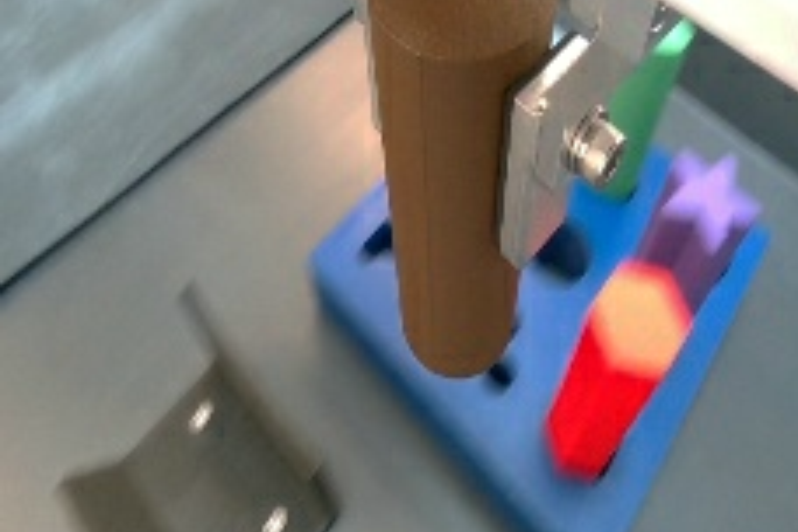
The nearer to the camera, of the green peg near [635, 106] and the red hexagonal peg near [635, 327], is the red hexagonal peg.
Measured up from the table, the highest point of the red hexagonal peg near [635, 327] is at 15.1 cm.
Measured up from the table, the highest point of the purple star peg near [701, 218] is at 15.0 cm.
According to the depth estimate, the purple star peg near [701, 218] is 25.7 cm from the camera.
